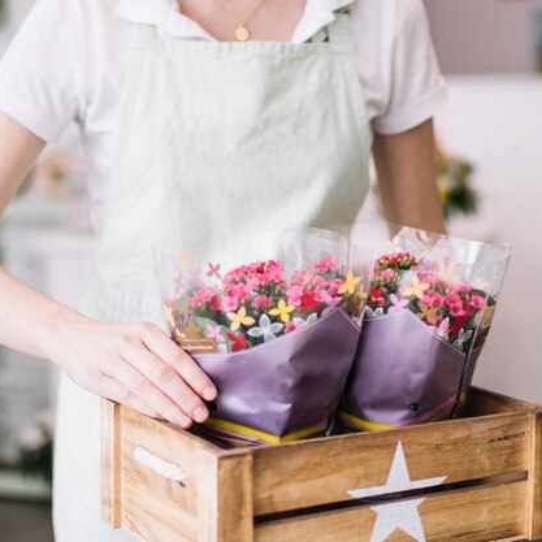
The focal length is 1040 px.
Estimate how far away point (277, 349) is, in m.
0.979
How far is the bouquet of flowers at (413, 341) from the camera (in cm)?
103.5
